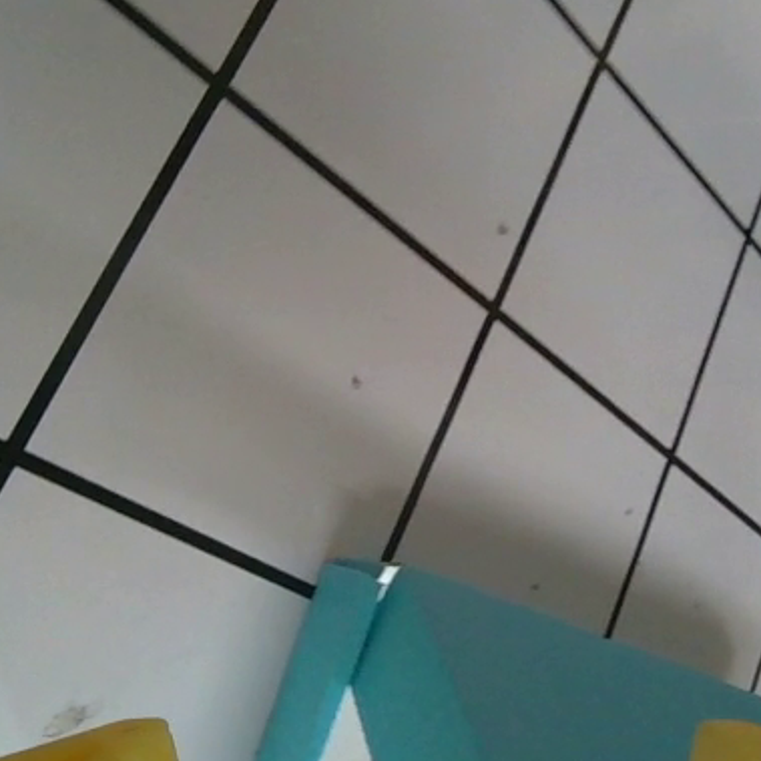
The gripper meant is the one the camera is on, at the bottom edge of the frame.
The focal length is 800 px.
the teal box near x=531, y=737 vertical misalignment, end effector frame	Down 5.8 centimetres.
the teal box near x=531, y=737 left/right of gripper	Right.
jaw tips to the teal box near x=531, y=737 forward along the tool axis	6.0 centimetres.
